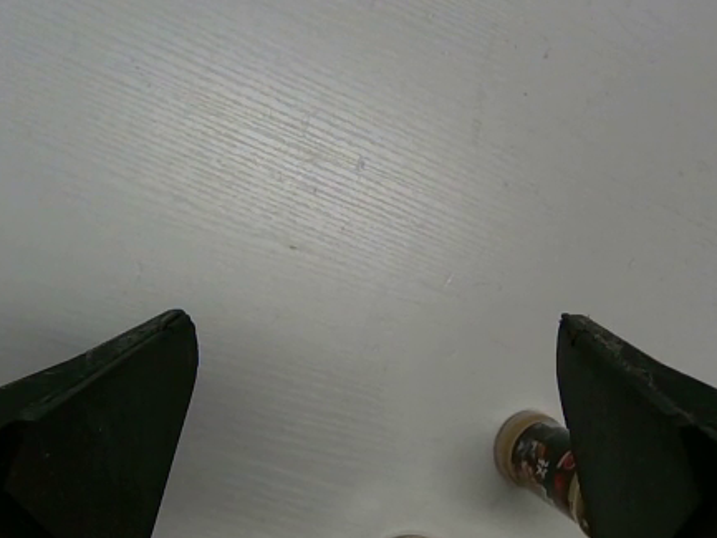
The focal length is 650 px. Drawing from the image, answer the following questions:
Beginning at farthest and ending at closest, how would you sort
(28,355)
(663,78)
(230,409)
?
1. (663,78)
2. (230,409)
3. (28,355)

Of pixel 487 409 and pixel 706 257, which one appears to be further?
pixel 706 257

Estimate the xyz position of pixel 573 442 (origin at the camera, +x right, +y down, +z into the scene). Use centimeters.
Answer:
(4.5, 3.6, 13.3)

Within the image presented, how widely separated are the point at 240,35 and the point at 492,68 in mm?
127

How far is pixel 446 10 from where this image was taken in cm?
32.2

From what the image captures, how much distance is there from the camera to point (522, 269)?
13.40 inches

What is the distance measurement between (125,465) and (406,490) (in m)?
0.236

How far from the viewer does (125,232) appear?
0.945 ft

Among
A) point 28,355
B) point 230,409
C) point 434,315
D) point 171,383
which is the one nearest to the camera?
point 171,383

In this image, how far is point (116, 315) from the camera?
0.948 feet

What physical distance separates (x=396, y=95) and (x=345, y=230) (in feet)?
0.235

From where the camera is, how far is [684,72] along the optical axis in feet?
1.189

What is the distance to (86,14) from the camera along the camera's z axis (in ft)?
0.917

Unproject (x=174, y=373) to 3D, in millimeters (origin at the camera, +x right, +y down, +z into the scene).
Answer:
(-38, 22, 140)

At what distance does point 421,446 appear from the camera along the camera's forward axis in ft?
1.082

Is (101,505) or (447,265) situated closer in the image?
(101,505)

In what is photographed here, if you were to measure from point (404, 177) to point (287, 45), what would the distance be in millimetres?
83

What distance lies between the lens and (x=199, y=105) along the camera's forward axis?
0.294m

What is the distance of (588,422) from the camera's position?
0.121 metres

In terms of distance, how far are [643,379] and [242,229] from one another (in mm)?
228

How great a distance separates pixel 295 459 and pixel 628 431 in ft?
0.767

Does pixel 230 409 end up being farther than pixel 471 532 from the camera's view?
No

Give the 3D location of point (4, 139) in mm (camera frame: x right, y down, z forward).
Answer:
(-146, -53, 274)
